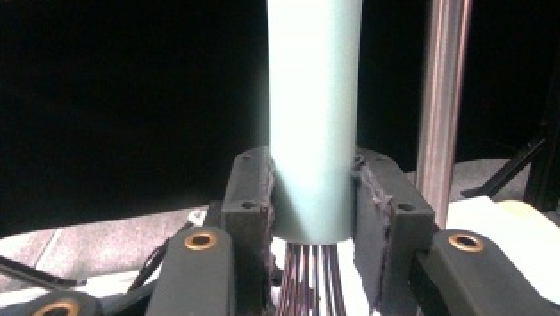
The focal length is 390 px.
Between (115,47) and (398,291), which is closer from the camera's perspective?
(398,291)

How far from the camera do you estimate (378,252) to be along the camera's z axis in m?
0.081

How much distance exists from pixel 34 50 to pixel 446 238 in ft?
4.017

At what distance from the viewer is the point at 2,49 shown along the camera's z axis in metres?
1.018

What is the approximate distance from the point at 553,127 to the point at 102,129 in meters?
1.429

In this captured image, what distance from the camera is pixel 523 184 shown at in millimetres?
1495

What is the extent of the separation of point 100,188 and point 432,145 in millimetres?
1297

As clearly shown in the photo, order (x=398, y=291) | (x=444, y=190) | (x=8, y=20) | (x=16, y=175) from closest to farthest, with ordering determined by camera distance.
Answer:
1. (x=398, y=291)
2. (x=444, y=190)
3. (x=8, y=20)
4. (x=16, y=175)

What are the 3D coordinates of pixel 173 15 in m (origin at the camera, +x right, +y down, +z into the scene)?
(-0.287, -0.386, 1.046)

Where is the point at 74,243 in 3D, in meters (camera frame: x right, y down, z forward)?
(-0.853, 0.355, 1.576)

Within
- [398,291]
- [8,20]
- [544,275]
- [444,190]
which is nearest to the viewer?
[398,291]

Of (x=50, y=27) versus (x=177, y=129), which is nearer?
(x=50, y=27)

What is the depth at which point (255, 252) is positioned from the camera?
77mm

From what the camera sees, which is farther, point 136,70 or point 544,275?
point 136,70

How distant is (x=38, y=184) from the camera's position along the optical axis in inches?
48.76

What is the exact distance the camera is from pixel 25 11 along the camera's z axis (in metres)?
0.981

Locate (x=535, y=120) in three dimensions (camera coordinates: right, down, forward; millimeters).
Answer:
(925, -135, 1414)

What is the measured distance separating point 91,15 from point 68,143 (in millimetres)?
408

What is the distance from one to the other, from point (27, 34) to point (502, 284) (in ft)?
4.037

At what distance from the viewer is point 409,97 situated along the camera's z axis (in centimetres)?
125.2

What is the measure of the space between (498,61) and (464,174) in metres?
0.465

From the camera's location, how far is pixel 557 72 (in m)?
1.201

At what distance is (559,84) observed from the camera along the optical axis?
120.3 cm
